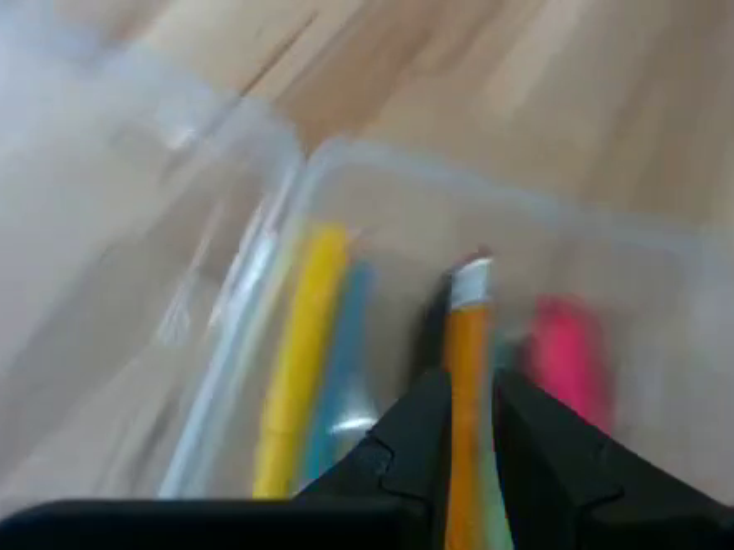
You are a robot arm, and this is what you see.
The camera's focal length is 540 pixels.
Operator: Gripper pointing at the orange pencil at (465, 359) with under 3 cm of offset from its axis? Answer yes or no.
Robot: yes
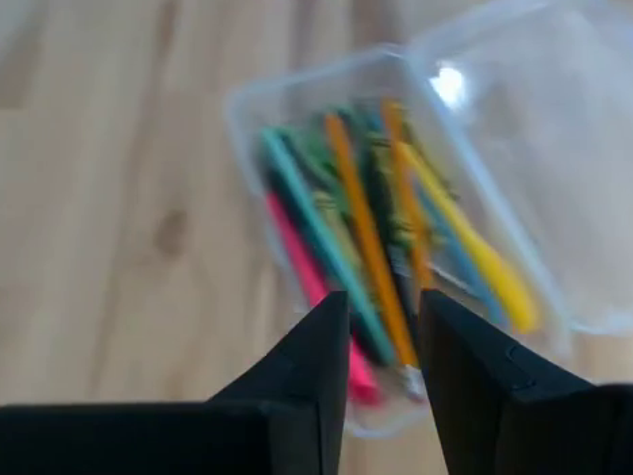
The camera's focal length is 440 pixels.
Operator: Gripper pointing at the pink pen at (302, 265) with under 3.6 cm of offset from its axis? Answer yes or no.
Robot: no
